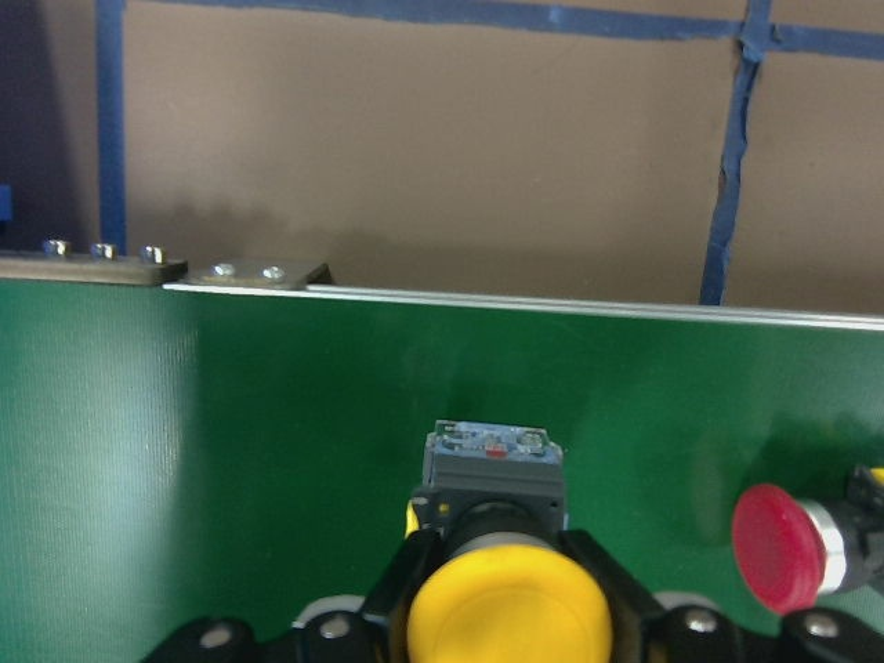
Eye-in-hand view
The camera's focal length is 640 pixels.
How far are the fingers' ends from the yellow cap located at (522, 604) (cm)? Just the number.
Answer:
4.2
